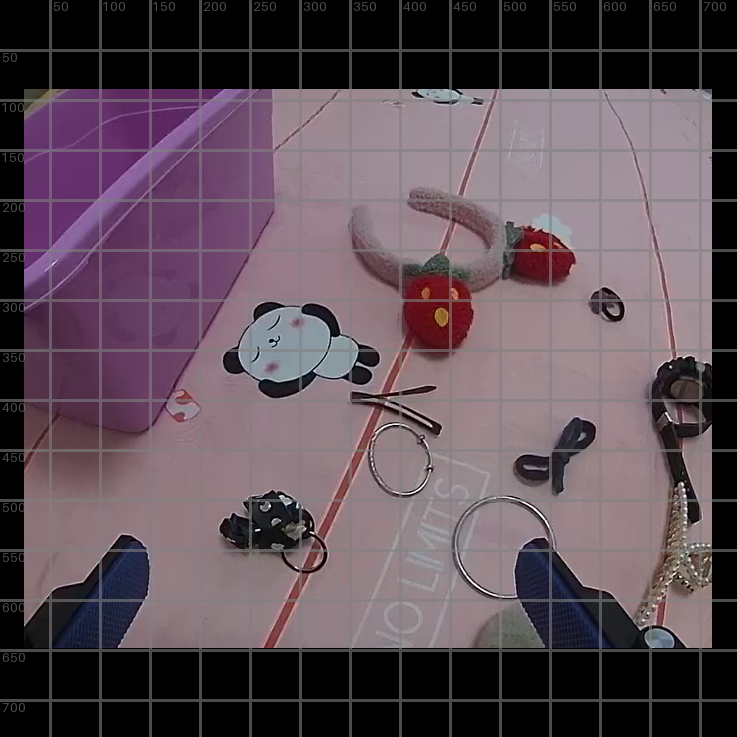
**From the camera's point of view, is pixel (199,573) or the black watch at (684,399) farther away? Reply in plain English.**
The more distant is the black watch at (684,399).

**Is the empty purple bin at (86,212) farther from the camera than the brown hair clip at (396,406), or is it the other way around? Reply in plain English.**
I think the brown hair clip.

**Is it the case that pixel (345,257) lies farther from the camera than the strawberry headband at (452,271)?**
Yep.

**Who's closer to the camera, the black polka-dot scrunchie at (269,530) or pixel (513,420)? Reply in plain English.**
The black polka-dot scrunchie at (269,530), by the look of it.

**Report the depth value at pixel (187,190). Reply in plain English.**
Pixel (187,190) sits about 26.9 cm away.

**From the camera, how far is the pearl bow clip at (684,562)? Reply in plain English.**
About 25.9 cm from the camera.

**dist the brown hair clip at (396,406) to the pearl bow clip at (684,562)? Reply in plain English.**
I'd say 25.6 cm.

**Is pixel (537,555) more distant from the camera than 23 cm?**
Nope.

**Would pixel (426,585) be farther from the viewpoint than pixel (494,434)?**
Nope.

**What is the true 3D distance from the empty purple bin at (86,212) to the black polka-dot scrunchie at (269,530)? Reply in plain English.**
About 20.6 cm, straight-line.

